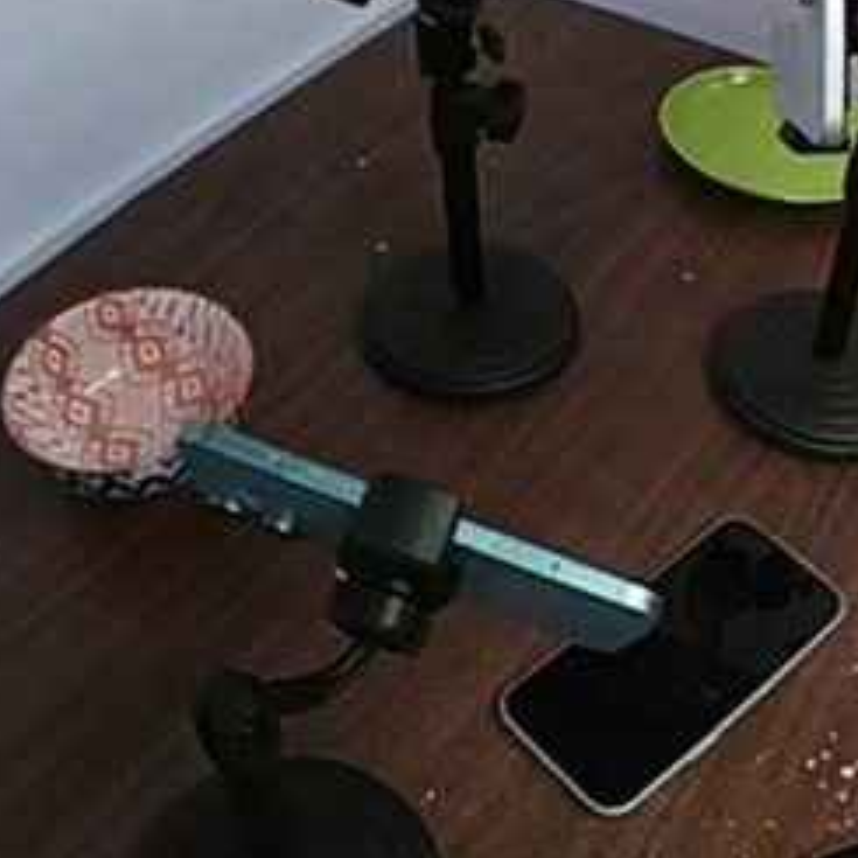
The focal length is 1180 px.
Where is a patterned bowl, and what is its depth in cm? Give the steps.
Location: (110, 386)
Edges: (55, 472), (198, 295)
Size in the image = sqrt((198 - 55)**2 + (472 - 295)**2) = 228 px
Real size ~ 10.9 cm
Depth = focal length * real size / size in the image = 1180 * 10.9 / 228 = 56.4 cm
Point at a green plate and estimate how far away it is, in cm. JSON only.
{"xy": [716, 117], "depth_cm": 71.1}
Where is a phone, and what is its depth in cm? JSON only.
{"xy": [614, 723], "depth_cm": 44.8}
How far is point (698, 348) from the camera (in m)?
0.588
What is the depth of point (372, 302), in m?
0.608
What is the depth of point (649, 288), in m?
0.620
